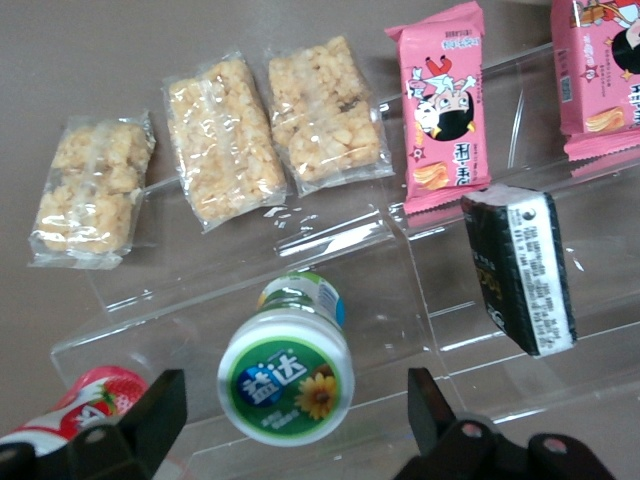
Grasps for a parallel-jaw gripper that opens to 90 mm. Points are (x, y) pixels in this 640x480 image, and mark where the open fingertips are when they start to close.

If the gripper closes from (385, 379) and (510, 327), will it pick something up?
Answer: No

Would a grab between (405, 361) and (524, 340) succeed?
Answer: No

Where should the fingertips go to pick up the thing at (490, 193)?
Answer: [[457, 314], [562, 205]]

